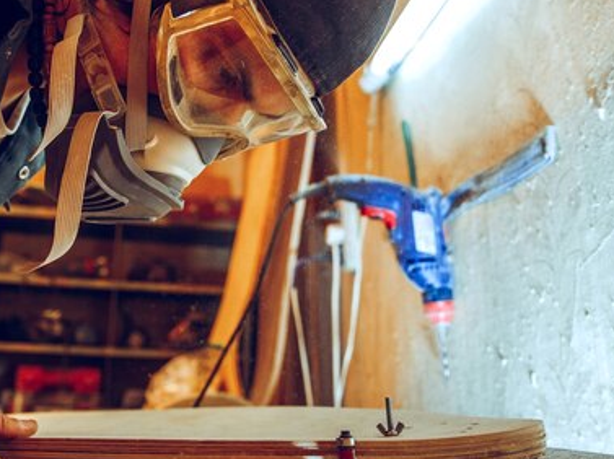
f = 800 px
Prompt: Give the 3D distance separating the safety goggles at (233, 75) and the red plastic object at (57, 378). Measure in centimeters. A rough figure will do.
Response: about 167 cm

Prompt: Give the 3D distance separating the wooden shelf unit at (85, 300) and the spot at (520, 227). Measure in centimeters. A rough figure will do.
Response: about 184 cm

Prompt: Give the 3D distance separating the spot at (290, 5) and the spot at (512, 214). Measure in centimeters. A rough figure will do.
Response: about 30 cm

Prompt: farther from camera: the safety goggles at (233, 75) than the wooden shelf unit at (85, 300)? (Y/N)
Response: N

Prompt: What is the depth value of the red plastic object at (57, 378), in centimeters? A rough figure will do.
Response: about 211 cm

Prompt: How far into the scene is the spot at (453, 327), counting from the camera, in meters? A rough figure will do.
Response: about 0.85 m

